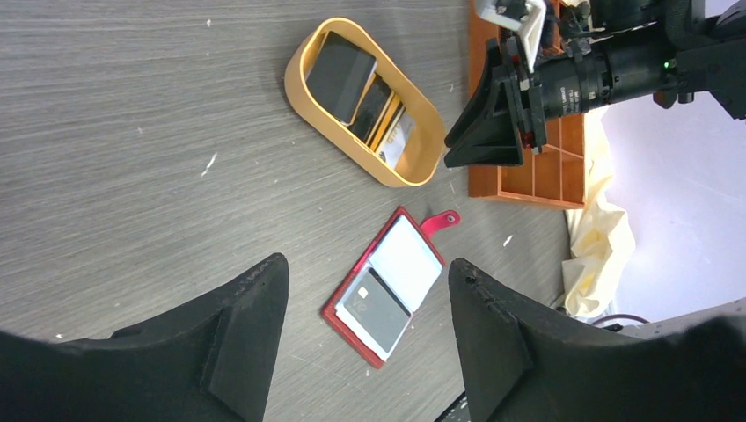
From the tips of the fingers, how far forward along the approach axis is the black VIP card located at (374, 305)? Approximately 106 millimetres.
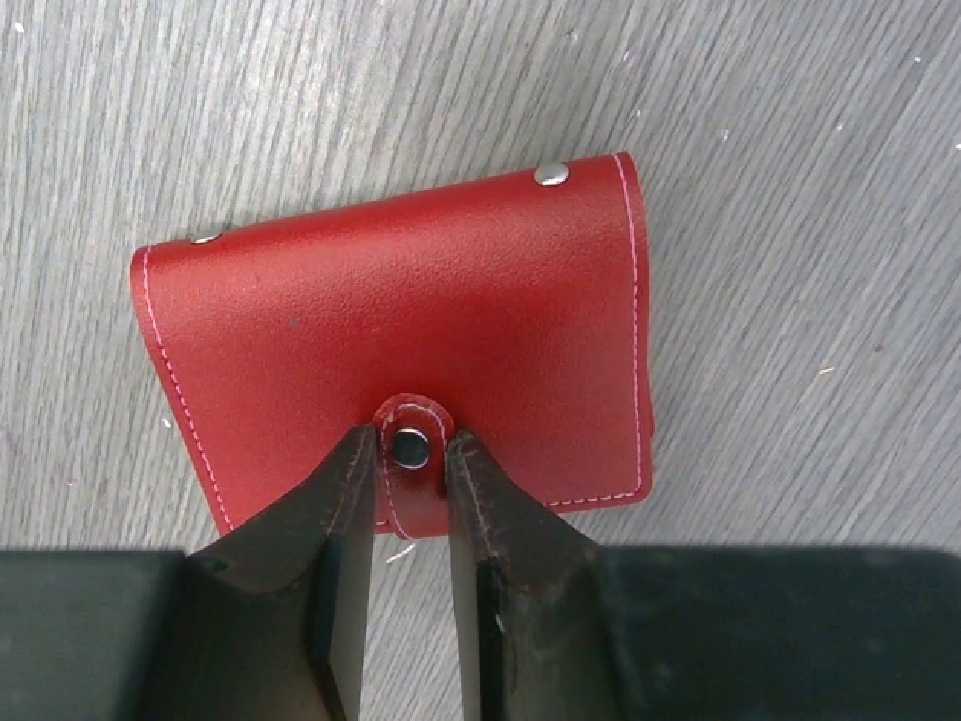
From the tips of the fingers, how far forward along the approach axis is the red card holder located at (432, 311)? Approximately 11 millimetres.
